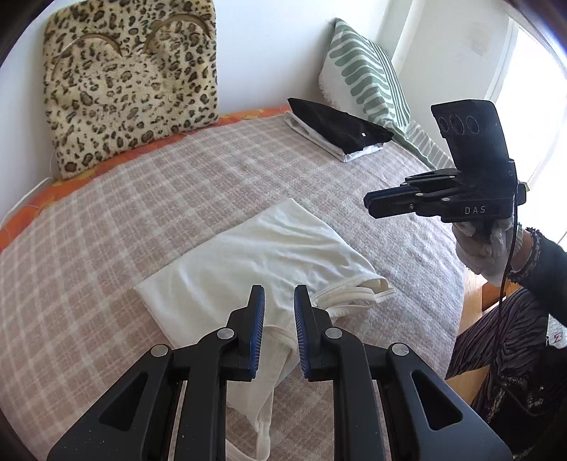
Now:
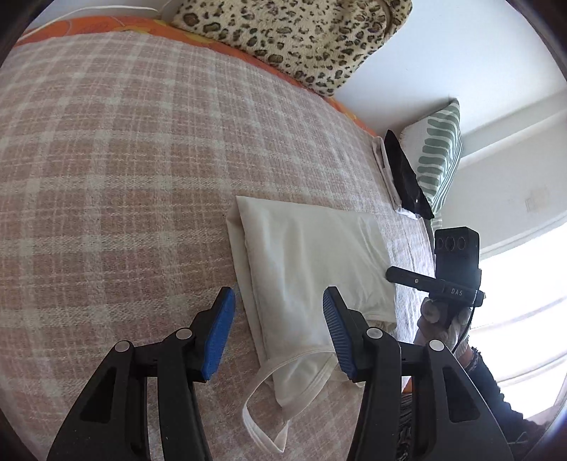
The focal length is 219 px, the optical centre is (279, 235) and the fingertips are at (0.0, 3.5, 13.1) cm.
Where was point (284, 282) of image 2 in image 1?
[188, 328]
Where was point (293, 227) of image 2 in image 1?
[178, 278]
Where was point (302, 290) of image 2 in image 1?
[209, 320]
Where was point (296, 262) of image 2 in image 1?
[194, 303]
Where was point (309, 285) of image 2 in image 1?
[211, 311]
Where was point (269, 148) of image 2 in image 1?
[162, 223]
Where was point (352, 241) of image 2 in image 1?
[255, 245]
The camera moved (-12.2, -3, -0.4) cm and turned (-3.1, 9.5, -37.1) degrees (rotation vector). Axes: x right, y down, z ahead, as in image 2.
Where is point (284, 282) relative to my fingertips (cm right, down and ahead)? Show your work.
Match in image 1: (188, 328)
Lens distortion: too large to triangulate
Depth ≈ 13.6 cm
Right of the camera = (x − centre x) × depth ÷ focal length = (284 − 279) × 13.6 ÷ 219 = 0.3 cm
Down from the camera = (y − centre y) × depth ÷ focal length = (282 − 235) × 13.6 ÷ 219 = 2.9 cm
Offset = (right, down, depth) − fingertips = (0.3, 2.9, 13.6) − (0.0, 3.5, 13.1) = (0.3, -0.6, 0.5) cm
Would the fingertips close on that exact spot? maybe
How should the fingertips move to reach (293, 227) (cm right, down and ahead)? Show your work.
Match in image 1: (178, 278)
Lens distortion: small
Corrected for the turn = (178, 278) rotated by (3.1, -9.5, 37.1) degrees = (130, 182)
Parallax in x = 130 − 293 = -163 px
Pixels from centre = 130 − 279 = -149 px
Depth = (focal length × move right − pixels from centre × move ahead) ÷ parallax = (219 × (-12.2) − (-149) × (-0.4)) ÷ (-163) = (-2671.8 − 59.6) ÷ (-163) = -2731.4 ÷ (-163) = 16.8 cm
Right of the camera = (x − centre x) × depth ÷ focal length = (293 − 279) × 16.8 ÷ 219 = 1.1 cm
Down from the camera = (y − centre y) × depth ÷ focal length = (227 − 235) × 16.8 ÷ 219 = -0.6 cm
Offset = (right, down, depth) − fingertips = (1.1, -0.6, 16.8) − (0.0, 3.5, 13.1) = (1.1, -4.1, 3.7) cm
Would the fingertips close on that exact spot? no
